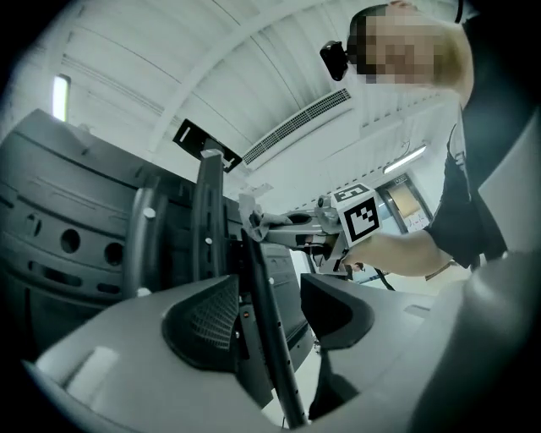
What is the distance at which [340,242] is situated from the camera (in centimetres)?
17.7

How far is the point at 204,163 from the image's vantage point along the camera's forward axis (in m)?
0.303

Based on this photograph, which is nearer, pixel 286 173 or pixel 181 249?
pixel 181 249

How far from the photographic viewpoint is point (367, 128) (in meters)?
1.492

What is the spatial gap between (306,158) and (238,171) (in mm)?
1053

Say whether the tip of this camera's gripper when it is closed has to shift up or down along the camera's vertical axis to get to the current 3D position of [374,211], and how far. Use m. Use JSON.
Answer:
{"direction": "up", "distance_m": 0.058}

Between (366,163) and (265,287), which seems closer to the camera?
(265,287)

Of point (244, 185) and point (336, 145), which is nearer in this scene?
point (336, 145)

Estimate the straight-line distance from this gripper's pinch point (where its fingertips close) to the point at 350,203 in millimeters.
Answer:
131

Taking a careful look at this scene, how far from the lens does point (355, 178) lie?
2815 mm

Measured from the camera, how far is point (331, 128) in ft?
3.964

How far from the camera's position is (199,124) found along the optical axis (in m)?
1.162

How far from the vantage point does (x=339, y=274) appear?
0.226 meters

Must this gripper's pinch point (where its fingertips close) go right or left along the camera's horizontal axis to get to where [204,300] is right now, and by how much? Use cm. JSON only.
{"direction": "left", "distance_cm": 4.2}

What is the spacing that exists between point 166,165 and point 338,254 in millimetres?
2139

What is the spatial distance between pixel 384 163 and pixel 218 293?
12.961 ft

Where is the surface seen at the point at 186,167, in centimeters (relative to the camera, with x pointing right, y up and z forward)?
(-121.5, 68.8, 160.7)

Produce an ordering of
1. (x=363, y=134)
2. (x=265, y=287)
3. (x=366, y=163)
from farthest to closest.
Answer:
(x=366, y=163), (x=363, y=134), (x=265, y=287)

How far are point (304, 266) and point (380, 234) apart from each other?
3.576 meters

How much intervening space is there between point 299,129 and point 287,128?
0.129 meters

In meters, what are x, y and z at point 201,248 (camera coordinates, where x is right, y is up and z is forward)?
(-0.124, -0.061, 0.213)

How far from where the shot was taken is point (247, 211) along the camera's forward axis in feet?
0.654

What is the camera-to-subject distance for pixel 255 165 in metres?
1.560

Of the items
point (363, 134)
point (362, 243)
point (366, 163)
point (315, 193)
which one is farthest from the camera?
point (315, 193)

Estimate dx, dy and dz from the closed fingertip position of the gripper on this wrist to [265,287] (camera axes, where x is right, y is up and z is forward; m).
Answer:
(-0.016, -0.097, 0.135)

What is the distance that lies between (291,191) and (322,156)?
4.159 feet

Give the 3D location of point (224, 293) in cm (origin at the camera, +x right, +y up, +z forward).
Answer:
(-3.0, -5.2, 7.4)
